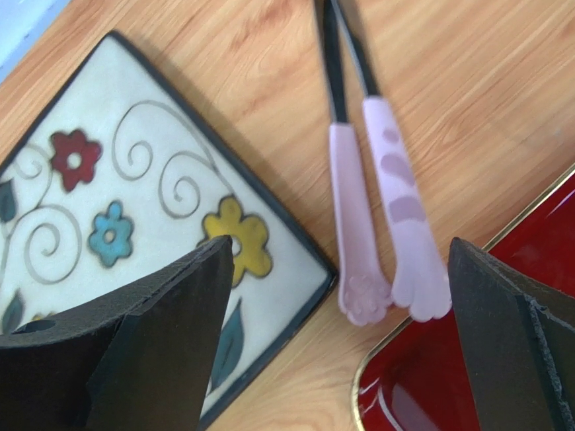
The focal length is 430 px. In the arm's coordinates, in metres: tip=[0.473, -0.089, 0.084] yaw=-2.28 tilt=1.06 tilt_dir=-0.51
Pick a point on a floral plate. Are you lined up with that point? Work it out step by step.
Floral plate: pixel (113, 203)
Going straight down, the gripper lands at: (386, 256)
Gap right in the picture: about -0.164 m
Gap up in the picture: about 0.030 m
Picture right, in the arm's axes = (cos(yaw), sin(yaw)) = (cos(-2.28), sin(-2.28)) = (-0.651, -0.759)
Picture up, in the arm's axes = (-sin(yaw), cos(yaw)) = (0.759, -0.651)
Move = gap right * picture right + gap up * picture up = -0.164 * (-0.651, -0.759) + 0.030 * (0.759, -0.651) = (0.130, 0.105) m
Target = tip + move = (0.473, -0.089) + (0.130, 0.105) = (0.603, 0.016) m
Length of the move = sqrt(0.130^2 + 0.105^2) = 0.167 m
Lined up (within 0.02 m)? 0.167 >= 0.02, so no
